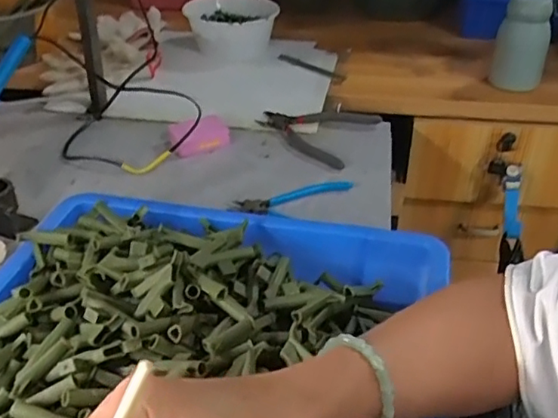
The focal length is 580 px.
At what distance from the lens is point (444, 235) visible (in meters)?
1.090

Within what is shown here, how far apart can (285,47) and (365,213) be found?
508 mm

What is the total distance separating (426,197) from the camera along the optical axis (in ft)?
3.340

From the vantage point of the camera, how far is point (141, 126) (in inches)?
35.53

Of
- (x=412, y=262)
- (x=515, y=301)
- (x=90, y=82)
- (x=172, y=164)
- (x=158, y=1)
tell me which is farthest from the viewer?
(x=158, y=1)

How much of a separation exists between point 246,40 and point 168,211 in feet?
1.788

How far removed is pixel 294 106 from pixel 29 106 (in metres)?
0.426

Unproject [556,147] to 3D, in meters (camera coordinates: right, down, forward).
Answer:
(0.442, -0.098, 0.912)

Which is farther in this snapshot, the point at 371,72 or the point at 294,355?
the point at 371,72

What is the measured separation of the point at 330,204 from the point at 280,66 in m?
0.414

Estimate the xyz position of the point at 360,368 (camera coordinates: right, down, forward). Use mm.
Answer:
(43, 83, 302)

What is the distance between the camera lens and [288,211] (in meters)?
0.691

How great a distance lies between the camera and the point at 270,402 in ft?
0.871

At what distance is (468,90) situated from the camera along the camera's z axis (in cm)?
94.5

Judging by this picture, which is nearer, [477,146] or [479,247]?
[477,146]

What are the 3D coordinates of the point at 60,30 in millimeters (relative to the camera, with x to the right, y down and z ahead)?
(-423, -347, 1144)

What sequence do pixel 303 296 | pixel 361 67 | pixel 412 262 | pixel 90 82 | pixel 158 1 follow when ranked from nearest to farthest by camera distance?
pixel 303 296 → pixel 412 262 → pixel 90 82 → pixel 361 67 → pixel 158 1

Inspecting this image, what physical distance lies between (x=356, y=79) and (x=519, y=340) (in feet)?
2.284

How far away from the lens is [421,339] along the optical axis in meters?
0.350

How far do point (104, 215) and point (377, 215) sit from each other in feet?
1.266

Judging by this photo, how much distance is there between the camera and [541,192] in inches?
37.33

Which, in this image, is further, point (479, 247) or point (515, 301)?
point (479, 247)

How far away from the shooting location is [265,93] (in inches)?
39.04
